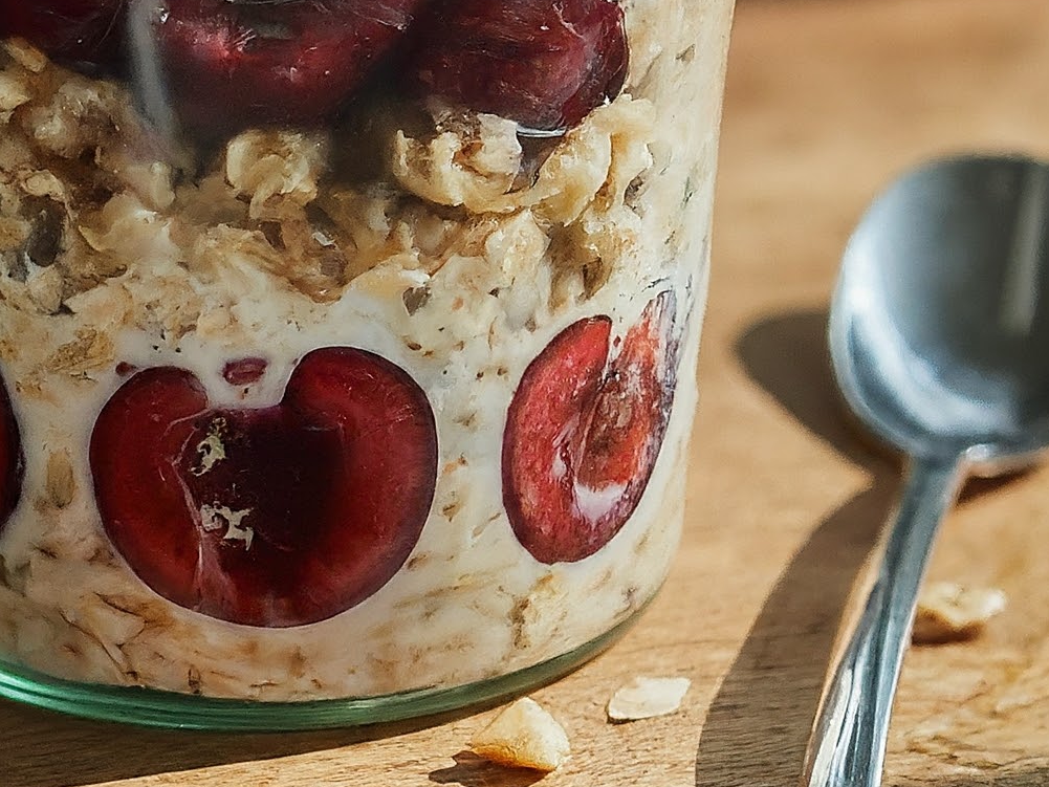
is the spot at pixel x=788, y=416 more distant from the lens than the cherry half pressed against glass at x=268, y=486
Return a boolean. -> True
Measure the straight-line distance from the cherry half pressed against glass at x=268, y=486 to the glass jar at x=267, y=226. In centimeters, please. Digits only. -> 2.1
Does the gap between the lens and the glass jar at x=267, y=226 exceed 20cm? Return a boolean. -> True
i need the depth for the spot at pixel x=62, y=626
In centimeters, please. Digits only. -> 26.7
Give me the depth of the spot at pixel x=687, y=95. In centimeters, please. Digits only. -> 26.6
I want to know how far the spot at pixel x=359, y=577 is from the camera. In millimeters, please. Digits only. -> 262
